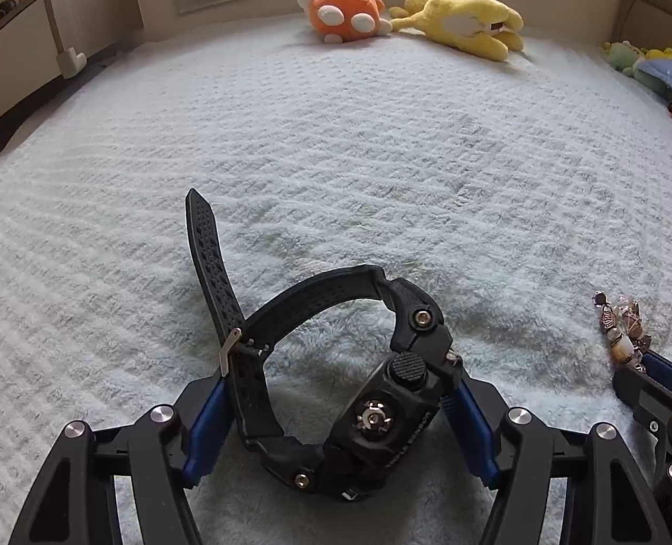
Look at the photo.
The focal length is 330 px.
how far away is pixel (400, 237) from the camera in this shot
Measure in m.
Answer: Close to 0.153 m.
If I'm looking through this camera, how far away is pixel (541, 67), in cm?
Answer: Somewhere near 38.9 cm.
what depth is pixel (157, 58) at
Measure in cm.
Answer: Maybe 46.4 cm.
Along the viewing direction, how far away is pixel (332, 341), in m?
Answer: It's about 0.122 m away.
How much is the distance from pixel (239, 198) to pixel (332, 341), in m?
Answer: Roughly 0.101 m.
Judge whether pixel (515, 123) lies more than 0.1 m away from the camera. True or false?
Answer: True
